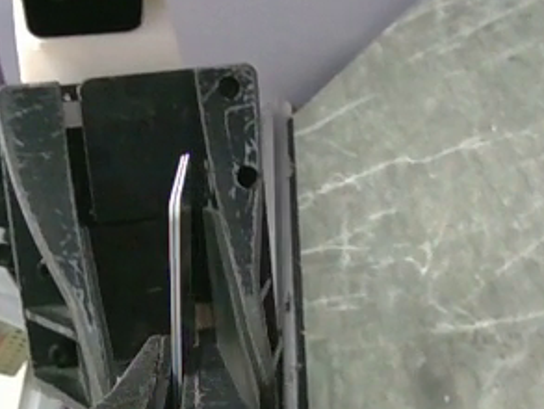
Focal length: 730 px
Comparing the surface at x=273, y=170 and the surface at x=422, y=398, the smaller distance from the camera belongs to the surface at x=422, y=398.
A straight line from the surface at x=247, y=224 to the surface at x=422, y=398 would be 26.5 cm long.
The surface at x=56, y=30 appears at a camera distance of 25.4 cm.
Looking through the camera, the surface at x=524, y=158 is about 46.9 cm away.
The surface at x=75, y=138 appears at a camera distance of 24.3 cm.
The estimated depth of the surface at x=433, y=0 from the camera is 62.7 cm.
